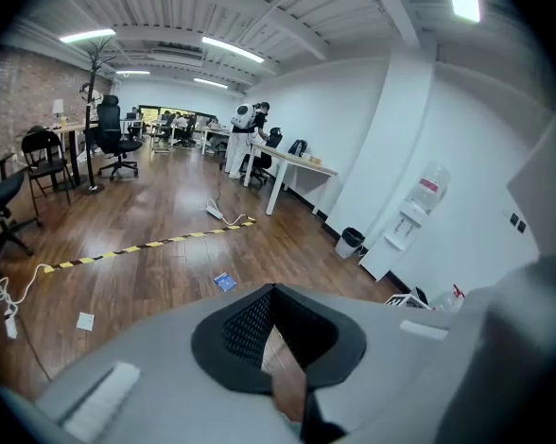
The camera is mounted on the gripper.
### The blue packet — depth (cm)? Answer in JSON.
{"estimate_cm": 85}

